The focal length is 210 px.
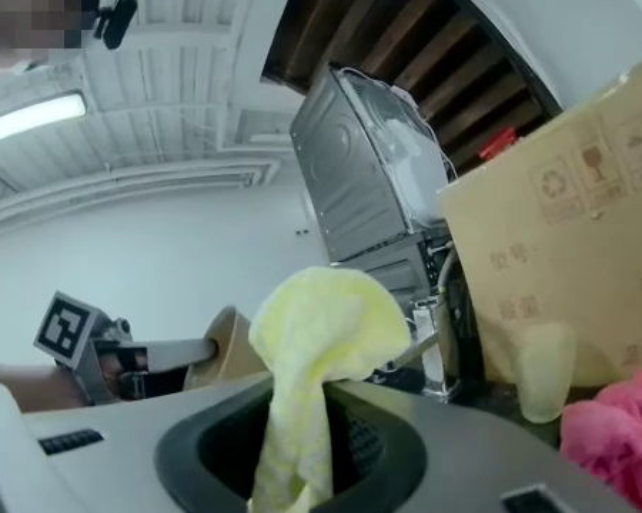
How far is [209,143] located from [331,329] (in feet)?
8.453

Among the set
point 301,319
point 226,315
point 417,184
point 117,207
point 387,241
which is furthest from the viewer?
point 117,207

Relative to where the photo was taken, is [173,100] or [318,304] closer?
[318,304]

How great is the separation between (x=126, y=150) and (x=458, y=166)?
10.341ft

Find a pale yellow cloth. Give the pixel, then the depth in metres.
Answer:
[323,319], 0.096 metres

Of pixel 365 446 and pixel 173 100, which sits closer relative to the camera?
pixel 365 446

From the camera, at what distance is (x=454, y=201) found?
305 mm

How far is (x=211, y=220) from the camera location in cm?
217.1

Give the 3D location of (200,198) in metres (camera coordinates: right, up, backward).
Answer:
(-1.343, 0.666, -2.158)

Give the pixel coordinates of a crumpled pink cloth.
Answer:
(615, 439)

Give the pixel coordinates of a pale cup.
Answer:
(544, 374)

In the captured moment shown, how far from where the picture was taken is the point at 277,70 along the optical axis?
1380mm

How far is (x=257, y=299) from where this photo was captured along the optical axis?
2.215 m

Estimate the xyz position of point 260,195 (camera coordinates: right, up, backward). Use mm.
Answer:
(-736, 754, -2529)

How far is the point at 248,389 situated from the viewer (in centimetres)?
7.6

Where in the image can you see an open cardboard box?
(608,234)

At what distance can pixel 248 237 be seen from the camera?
2336mm

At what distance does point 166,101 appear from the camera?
1311mm

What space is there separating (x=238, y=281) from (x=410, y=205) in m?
1.932

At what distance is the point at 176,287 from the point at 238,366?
2.185 meters

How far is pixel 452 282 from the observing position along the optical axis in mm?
633
